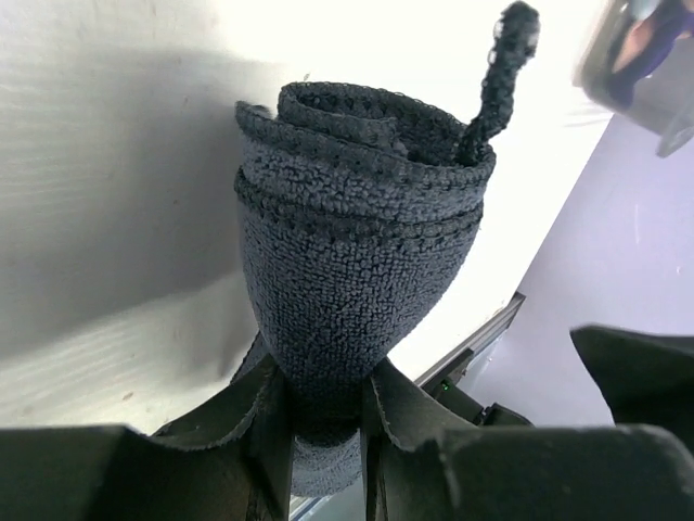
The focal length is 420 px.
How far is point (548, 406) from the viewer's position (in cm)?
77.4

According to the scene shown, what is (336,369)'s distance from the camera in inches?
3.79

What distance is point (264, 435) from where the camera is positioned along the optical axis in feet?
0.258

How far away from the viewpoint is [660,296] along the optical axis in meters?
0.610

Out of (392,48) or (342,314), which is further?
(392,48)

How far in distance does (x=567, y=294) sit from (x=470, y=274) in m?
0.366

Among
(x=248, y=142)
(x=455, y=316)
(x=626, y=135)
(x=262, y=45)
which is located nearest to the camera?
(x=248, y=142)

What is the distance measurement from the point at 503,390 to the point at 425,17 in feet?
2.582

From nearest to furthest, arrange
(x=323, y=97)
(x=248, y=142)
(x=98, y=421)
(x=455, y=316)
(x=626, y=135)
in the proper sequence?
1. (x=248, y=142)
2. (x=323, y=97)
3. (x=98, y=421)
4. (x=455, y=316)
5. (x=626, y=135)

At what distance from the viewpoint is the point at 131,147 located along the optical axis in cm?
11.2

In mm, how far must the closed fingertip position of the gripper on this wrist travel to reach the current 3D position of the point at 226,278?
49

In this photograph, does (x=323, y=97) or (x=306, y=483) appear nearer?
(x=323, y=97)

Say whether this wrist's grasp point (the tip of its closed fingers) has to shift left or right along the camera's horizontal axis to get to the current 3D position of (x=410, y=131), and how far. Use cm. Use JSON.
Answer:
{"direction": "right", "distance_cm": 2.1}

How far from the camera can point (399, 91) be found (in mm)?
185

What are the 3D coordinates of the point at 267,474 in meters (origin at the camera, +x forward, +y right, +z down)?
(0.080, -0.017, 0.040)

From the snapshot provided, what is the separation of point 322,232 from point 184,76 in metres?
0.072

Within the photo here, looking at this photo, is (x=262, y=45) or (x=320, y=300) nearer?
(x=320, y=300)

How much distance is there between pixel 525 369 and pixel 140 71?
2.673 feet

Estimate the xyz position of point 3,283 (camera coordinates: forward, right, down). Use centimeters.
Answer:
(10.6, -8.9, 0.5)

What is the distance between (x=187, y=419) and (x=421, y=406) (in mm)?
43

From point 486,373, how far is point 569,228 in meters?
0.337

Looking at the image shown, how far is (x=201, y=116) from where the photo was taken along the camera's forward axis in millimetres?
122

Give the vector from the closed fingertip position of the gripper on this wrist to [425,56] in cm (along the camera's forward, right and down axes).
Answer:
(3.8, 4.0, -11.6)

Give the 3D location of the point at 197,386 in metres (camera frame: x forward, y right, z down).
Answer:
(0.188, -0.070, 0.055)

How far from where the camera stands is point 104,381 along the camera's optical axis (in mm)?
146

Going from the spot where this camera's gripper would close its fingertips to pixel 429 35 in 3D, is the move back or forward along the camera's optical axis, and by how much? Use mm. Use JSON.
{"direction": "forward", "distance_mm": 32}

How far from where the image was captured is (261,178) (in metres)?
0.076
